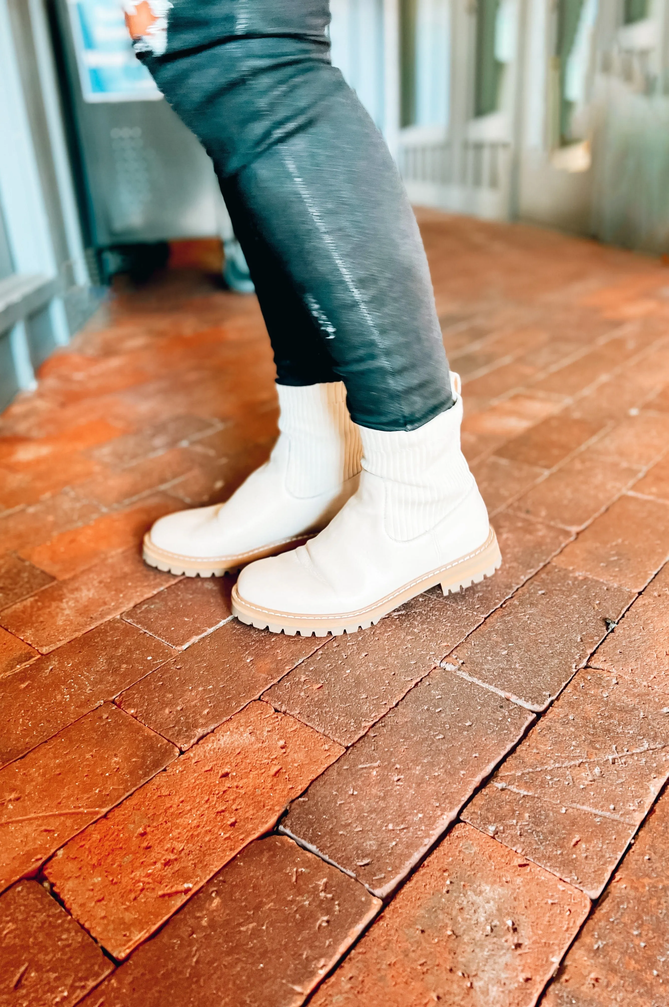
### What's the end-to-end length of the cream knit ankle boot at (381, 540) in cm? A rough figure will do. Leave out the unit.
23

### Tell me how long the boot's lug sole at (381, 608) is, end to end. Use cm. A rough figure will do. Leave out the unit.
23

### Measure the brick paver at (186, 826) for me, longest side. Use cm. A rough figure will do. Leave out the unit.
21

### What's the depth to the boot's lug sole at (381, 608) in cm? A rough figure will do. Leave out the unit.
88

